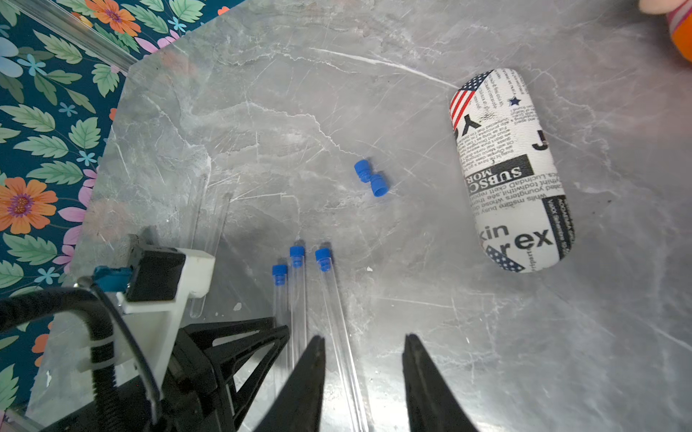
Query: Is the marble sitting left or right of the fingertips?
Result: Left, as far as I can tell.
Query: State the up/down offset of the marble from the gripper's pointing line in the gripper's own frame. Roughly is fine.
Result: That's 79 millimetres up, gripper frame.
Query: Give the sideways, vertical and forward/back distances from the fingertips to the blue stopper at (361, 167). Roughly is fine.
Result: Travel 4 millimetres right, 12 millimetres up and 186 millimetres forward.
Query: you're the gripper. is the tube at (330, 290) less than 90 millimetres from your fingertips?
Result: No.
